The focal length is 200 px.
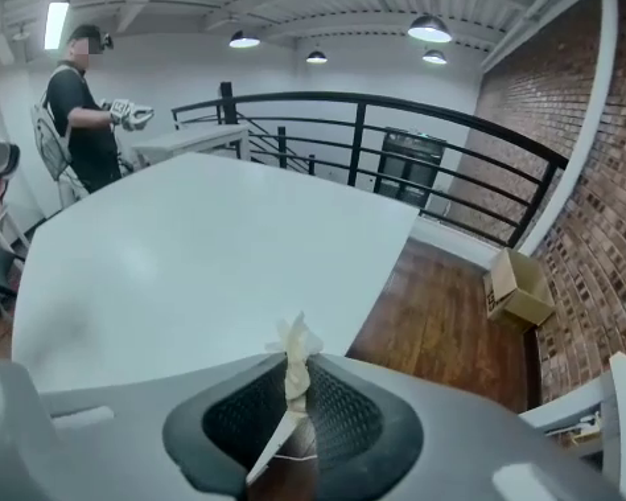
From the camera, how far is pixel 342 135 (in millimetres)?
4413

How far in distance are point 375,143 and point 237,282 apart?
17.501 ft

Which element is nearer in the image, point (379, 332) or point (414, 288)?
point (379, 332)

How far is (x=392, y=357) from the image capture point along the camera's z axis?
2.650 feet

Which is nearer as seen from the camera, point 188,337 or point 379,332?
point 188,337

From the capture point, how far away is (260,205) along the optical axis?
317 millimetres

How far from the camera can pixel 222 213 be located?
0.980ft

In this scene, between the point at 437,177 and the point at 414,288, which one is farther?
the point at 437,177

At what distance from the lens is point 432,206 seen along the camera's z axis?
4.52 m

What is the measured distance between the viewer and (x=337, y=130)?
438.0cm

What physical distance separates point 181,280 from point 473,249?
1813 mm

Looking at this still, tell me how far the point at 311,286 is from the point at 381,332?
2.831 feet

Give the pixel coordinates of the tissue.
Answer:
(296, 354)

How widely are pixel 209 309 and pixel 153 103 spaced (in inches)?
181.44

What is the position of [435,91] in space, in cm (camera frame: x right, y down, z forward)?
(257.2, -330.0, 317.6)

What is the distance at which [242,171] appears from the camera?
1.465 ft

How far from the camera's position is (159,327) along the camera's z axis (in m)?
0.15

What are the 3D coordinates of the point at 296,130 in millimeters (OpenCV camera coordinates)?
(-401, -3124, 4727)
